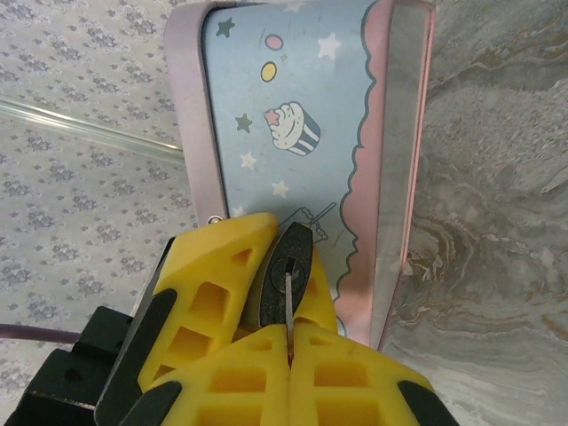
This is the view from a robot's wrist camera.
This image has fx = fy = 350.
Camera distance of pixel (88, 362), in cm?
Approximately 12.2cm

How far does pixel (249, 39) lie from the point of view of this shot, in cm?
Approximately 10.3cm

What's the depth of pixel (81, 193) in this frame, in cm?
Approximately 75.3cm

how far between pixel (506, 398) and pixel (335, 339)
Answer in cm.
Approximately 13.8cm

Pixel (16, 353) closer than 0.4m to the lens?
No

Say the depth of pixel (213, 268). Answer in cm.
Approximately 9.5cm

